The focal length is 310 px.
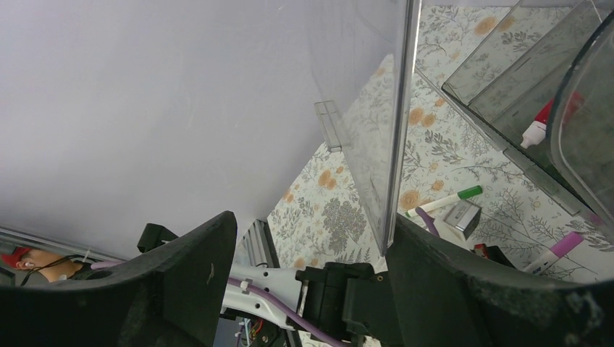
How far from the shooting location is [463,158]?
1.593 feet

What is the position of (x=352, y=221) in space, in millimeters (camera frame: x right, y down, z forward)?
(86, 89, 626)

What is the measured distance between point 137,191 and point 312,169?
1.548 feet

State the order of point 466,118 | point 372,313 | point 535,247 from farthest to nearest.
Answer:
point 466,118 → point 535,247 → point 372,313

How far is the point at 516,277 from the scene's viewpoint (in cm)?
6.8

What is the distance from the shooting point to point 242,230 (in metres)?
0.99

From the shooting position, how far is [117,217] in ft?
2.80

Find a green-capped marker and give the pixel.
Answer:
[442, 201]

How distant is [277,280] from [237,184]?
593 millimetres

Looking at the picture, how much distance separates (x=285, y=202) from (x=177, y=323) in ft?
2.62

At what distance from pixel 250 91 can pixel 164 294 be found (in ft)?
2.52

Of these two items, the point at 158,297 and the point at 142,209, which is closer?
the point at 158,297

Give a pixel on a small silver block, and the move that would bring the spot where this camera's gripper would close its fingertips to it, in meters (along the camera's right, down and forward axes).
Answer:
(463,216), offset (0.173, 0.026, 0.200)

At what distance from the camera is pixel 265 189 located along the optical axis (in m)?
0.94

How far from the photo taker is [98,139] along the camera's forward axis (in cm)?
74.8

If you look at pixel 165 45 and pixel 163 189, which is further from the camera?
pixel 163 189

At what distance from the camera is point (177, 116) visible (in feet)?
2.54

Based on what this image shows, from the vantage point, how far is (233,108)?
0.80m

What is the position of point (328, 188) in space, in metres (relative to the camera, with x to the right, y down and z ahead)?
(0.044, 0.027, 0.747)
